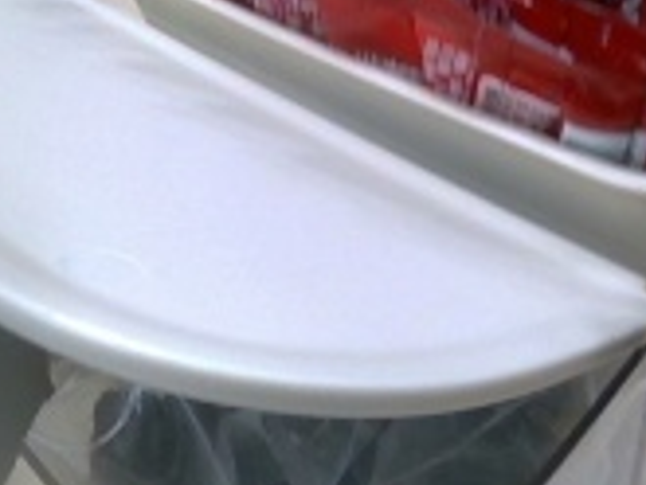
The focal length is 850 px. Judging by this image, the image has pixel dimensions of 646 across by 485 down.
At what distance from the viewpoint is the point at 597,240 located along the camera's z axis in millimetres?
121

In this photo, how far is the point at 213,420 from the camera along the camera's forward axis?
0.162 meters

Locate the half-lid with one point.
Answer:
(119,181)

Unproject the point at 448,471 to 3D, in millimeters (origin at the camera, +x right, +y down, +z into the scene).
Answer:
(20, 36, 137)

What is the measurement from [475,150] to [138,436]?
86 mm

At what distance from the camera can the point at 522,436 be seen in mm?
131

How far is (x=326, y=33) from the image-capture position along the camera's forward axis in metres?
0.151

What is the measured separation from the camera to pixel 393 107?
142 mm

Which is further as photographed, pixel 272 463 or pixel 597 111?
pixel 272 463

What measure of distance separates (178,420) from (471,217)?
7.3cm

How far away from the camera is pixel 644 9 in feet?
0.417

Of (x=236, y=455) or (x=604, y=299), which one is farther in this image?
(x=236, y=455)

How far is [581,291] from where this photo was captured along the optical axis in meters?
0.103

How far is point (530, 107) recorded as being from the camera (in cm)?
12.7

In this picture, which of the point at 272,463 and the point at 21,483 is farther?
the point at 21,483

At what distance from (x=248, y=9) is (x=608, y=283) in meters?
0.096

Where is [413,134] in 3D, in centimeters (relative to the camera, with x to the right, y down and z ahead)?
(1.5, -1.8, 14.2)

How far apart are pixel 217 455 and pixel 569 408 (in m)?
0.075
